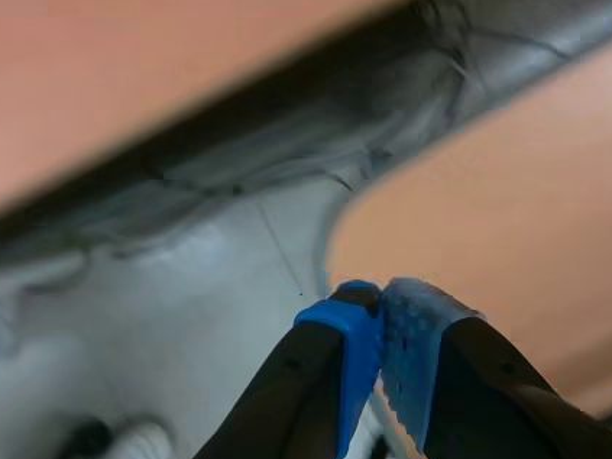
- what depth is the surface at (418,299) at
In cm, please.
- 11.5 cm
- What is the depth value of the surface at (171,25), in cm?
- 31.9 cm
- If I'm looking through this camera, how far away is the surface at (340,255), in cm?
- 31.6 cm
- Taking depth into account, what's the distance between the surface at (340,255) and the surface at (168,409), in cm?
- 89.7 cm
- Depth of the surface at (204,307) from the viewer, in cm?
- 106.6 cm
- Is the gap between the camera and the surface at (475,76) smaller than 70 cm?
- yes
